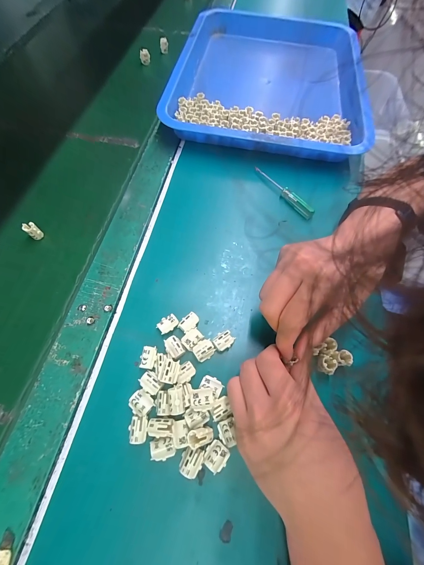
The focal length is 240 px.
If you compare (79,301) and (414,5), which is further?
(414,5)

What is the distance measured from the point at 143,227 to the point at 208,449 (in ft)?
0.874

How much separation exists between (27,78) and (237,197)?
0.692 m

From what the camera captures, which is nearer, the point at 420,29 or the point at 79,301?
the point at 79,301

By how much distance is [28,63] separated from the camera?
589 millimetres

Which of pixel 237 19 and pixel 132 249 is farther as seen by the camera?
pixel 237 19

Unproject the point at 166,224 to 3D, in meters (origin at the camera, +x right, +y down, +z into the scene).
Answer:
(-0.064, -0.083, 0.337)

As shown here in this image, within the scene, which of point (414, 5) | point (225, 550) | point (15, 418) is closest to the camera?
point (225, 550)

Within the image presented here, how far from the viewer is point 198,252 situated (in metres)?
0.316

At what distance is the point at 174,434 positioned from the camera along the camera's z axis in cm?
21.3

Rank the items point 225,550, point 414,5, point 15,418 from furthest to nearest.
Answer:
point 414,5
point 15,418
point 225,550

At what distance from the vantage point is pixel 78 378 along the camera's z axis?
0.241 m

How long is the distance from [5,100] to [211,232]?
28.38 inches

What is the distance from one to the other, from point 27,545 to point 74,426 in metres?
0.083

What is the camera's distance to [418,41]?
1.242 m

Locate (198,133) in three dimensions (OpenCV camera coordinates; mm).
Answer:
(-20, -224, 356)

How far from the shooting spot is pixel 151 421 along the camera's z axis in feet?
0.720

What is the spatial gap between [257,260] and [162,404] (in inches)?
7.80

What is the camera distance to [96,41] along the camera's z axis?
61.1 cm

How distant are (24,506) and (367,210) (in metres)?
0.438

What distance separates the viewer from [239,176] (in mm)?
371

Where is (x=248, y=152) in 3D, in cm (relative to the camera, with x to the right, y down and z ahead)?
(6.0, -21.1, 38.5)

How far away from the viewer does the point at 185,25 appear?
2.218 feet
